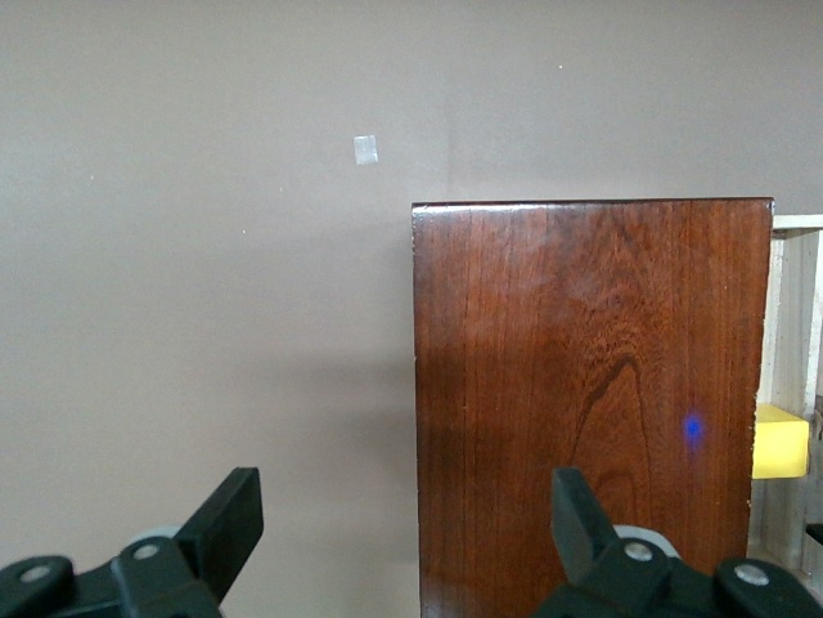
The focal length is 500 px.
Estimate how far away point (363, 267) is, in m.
0.568
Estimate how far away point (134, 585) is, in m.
0.098
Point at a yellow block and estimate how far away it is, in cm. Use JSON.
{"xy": [781, 434], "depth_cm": 41.3}
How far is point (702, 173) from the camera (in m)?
0.544
